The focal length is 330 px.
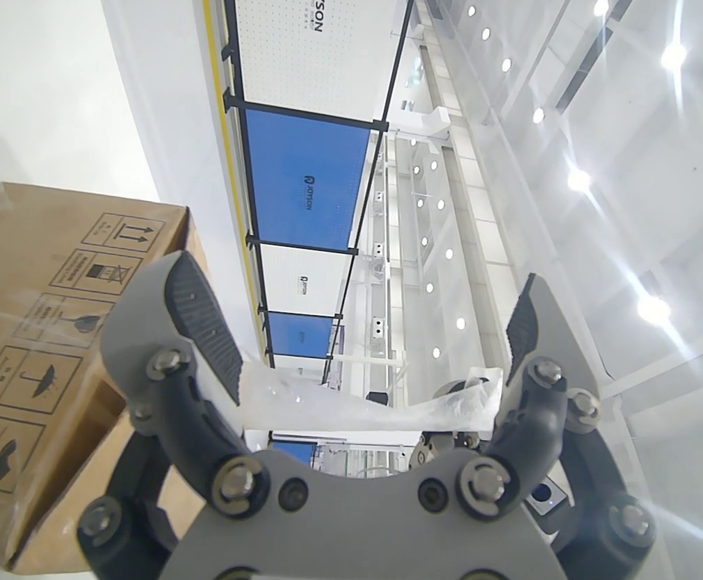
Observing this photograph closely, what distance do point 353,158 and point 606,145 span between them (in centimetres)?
579.0

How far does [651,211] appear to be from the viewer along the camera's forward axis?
4.876m

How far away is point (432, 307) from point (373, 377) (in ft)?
8.332

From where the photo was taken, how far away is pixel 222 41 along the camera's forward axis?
6.430 ft

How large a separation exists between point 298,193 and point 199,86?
120.6cm

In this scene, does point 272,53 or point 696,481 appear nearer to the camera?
point 272,53

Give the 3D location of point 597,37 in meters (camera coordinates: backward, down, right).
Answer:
(-5.387, -4.759, 4.642)

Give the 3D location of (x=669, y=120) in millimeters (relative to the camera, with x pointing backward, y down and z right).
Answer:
(-4420, -2585, 4912)

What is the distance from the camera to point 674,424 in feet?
14.026

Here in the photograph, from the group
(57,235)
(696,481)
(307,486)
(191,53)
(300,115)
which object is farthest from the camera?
(696,481)

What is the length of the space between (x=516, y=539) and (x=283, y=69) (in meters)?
2.541

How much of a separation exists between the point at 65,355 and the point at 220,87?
2.445 meters

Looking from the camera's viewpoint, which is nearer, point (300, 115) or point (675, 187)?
point (300, 115)

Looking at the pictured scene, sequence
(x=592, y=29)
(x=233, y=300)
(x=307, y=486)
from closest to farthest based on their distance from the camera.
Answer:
(x=307, y=486) < (x=233, y=300) < (x=592, y=29)

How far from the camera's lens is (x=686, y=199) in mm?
4321

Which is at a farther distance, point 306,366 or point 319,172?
point 306,366

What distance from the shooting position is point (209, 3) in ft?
5.605

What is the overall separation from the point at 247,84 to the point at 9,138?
91.14 inches

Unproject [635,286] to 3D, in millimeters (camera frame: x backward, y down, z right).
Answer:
(-5231, -29, 4762)

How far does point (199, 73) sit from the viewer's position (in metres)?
1.774

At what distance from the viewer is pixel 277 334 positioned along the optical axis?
5.025 metres

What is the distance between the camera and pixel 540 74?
6.788 metres

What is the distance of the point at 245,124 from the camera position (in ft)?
7.871
